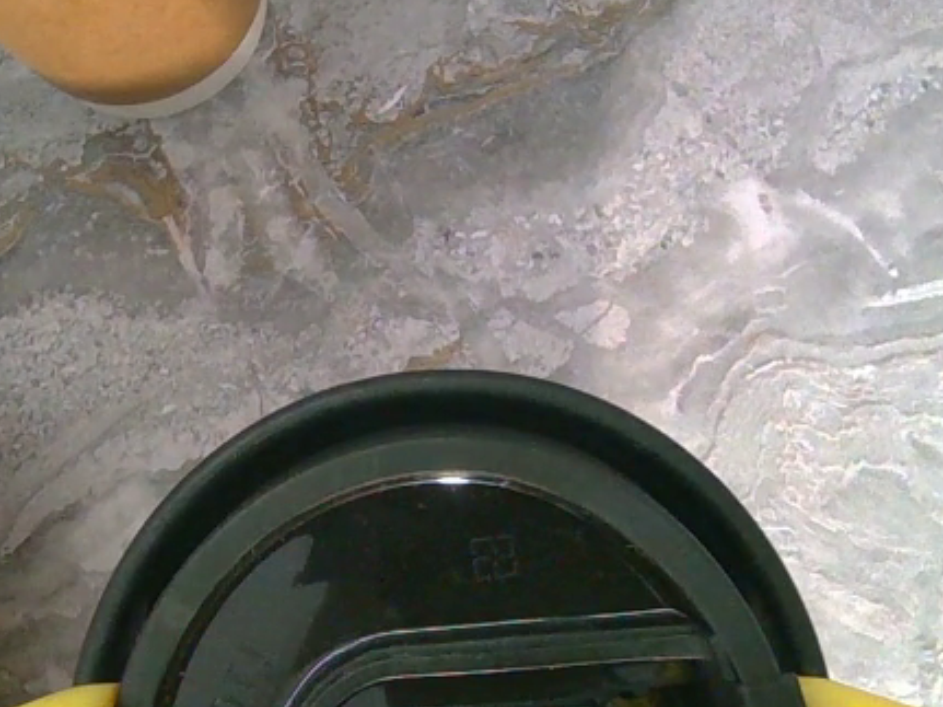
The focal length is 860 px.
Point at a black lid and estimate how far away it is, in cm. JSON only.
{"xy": [456, 651], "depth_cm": 8.7}
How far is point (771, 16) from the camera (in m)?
0.214
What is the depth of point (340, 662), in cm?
8.7
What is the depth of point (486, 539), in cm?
8.9
